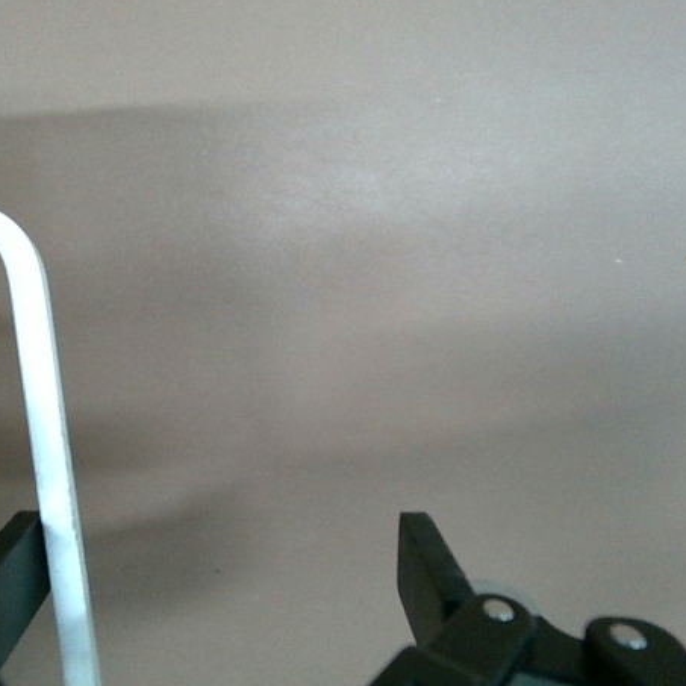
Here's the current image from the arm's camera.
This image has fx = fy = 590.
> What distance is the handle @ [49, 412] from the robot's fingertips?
The fingertips are 0.064 metres from the handle @ [49, 412].
